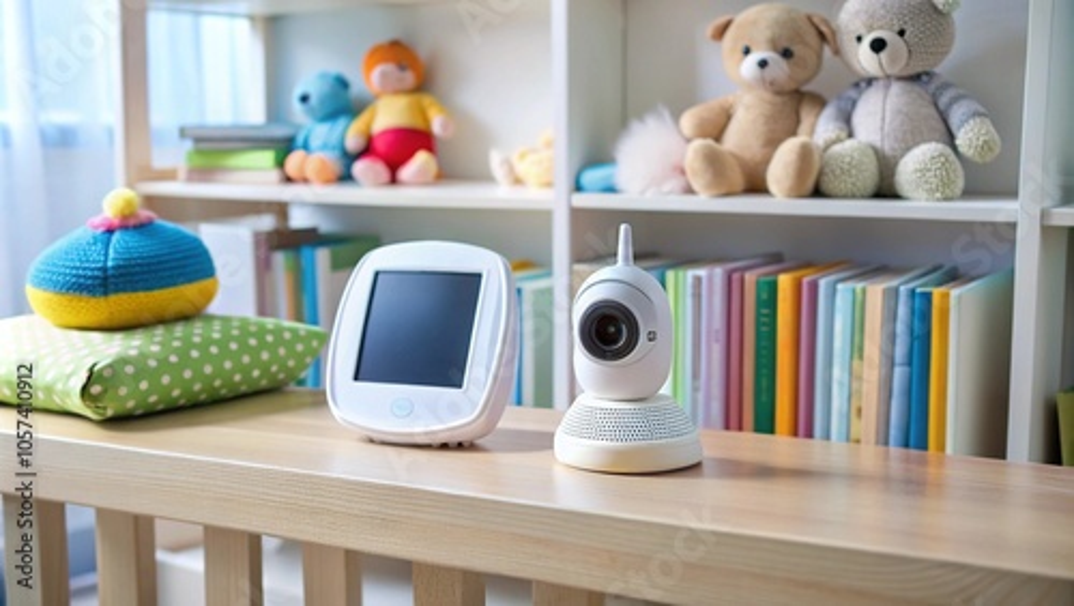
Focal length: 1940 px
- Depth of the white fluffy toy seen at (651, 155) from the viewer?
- I'd say 248cm.
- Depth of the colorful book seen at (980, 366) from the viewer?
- I'd say 235cm.
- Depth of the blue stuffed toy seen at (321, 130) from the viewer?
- I'd say 289cm.
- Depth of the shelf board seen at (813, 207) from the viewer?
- I'd say 236cm.
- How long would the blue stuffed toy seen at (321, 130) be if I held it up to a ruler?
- I make the blue stuffed toy seen at (321, 130) about 16cm.
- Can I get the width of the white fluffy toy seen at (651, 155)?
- The white fluffy toy seen at (651, 155): about 11cm.
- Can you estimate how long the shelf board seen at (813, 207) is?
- Looks like 52cm.
